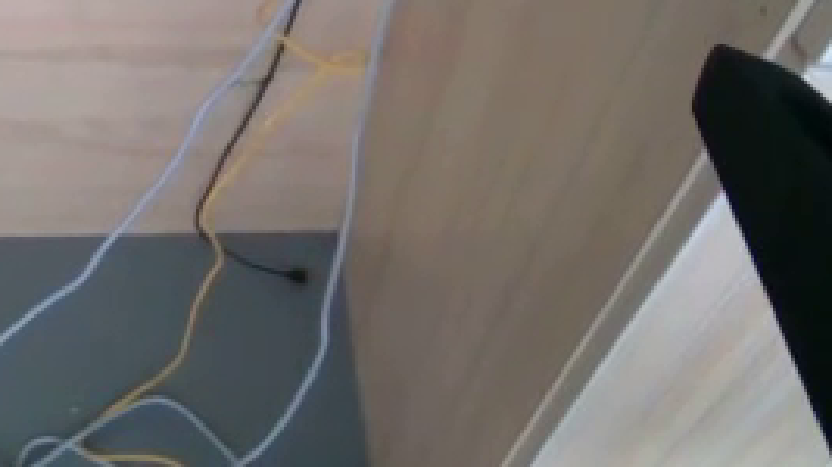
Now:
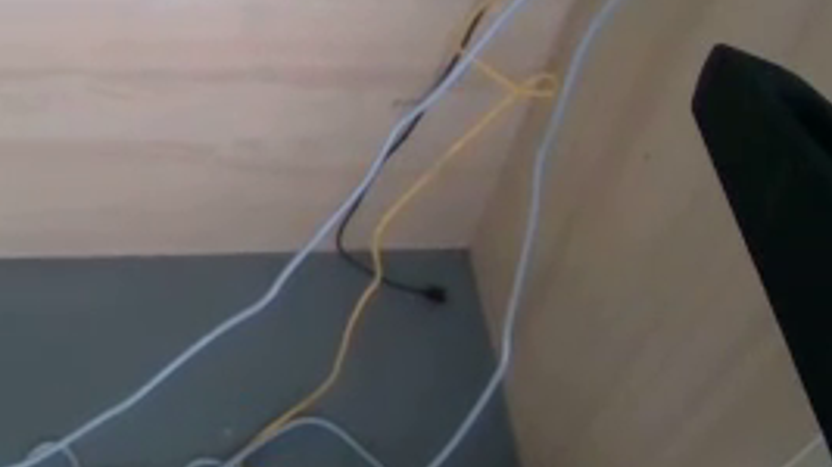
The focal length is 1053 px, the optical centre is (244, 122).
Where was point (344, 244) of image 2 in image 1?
[202, 225]
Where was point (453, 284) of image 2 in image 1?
[315, 266]
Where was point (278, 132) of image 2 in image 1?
[122, 111]
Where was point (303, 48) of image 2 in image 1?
[131, 26]
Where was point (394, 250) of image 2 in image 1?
[259, 233]
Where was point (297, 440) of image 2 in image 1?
[141, 419]
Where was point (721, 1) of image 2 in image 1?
out of view
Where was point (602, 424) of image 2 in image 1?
[413, 403]
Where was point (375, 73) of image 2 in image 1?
[208, 52]
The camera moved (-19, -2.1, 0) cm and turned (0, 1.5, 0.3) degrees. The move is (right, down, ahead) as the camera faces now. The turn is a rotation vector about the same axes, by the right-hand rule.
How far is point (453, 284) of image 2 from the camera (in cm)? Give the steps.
Same point in image 1: (315, 266)
Lens distortion: small
Without the rotation = (315, 266) rotated by (0, -1.5, -0.3) degrees = (288, 265)
Parallax in x = 288 - 453 = -165 px
Pixels from centre = 288 - 244 = 44 px
Depth = (focal length * move right - pixels from centre * move ahead) / parallax = (1053 * (-19) - 44 * 0) / (-165) = (-20007 - 0) / (-165) = -20007 / (-165) = 121.3 cm
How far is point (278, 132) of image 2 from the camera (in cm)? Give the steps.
Same point in image 1: (122, 111)
Lens distortion: small
Without the rotation = (122, 111) rotated by (0, -1.5, -0.3) degrees = (94, 112)
Parallax in x = 94 - 278 = -184 px
Pixels from centre = 94 - 244 = -150 px
Depth = (focal length * move right - pixels from centre * move ahead) / parallax = (1053 * (-19) - (-150) * 0) / (-184) = (-20007 - 0) / (-184) = -20007 / (-184) = 108.7 cm
